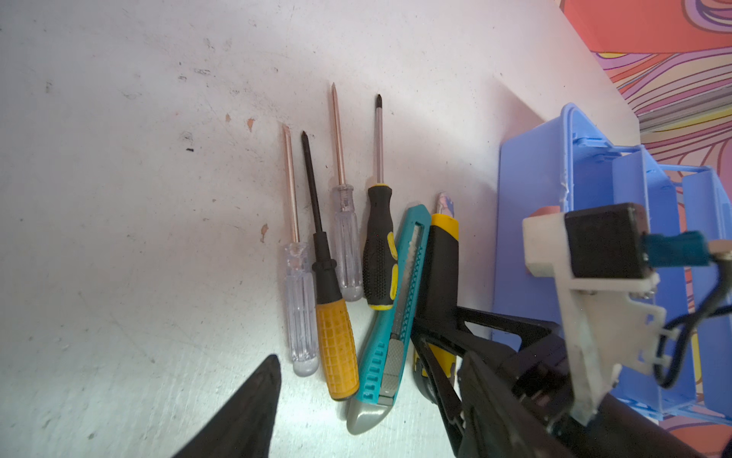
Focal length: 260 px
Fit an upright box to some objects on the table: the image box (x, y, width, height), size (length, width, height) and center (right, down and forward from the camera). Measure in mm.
- yellow handle screwdriver: [302, 132, 57, 268]; [155, 18, 22]; [-29, 20, 165] mm
- black yellow screwdriver: [363, 95, 35, 215]; [141, 19, 23]; [8, -19, 190] mm

